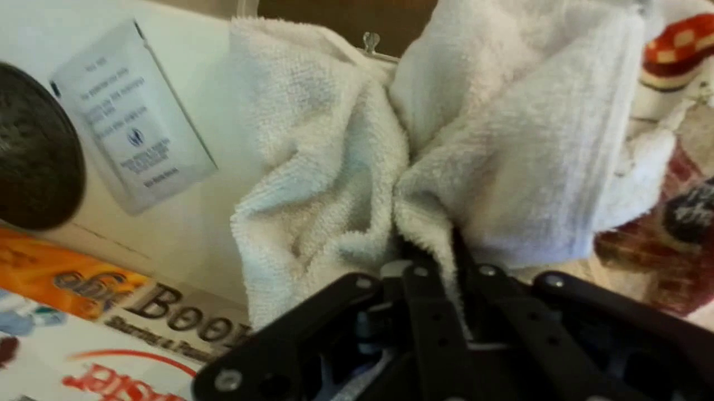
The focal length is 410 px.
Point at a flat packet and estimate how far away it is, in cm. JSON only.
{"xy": [136, 122], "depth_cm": 20.4}
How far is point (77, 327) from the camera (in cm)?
18.2
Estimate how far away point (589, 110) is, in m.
0.120
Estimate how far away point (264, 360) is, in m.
0.090
